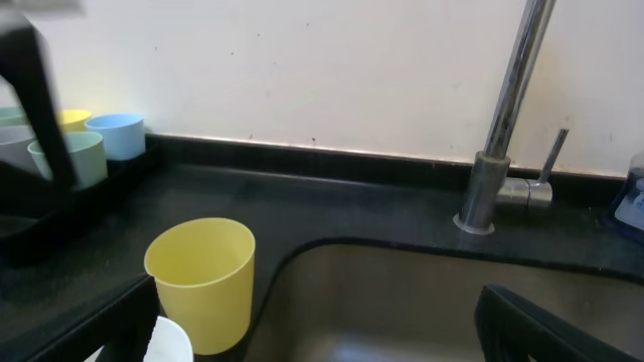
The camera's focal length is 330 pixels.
Query: To drag the yellow cup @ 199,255 away from the faucet, should I pull it leftward in the picture?
Result: yes
Query: Would pulling the faucet toward the yellow cup mean dragging it to the left in the image?
Result: yes
Query: If you stood in front of the camera facing into its lens, which hand would be on the side of the black tray @ 47,216: left or right?
Result: right
Query: Would panning the wrist camera slightly left bring the black tray @ 47,216 nearer the image centre?
Result: yes
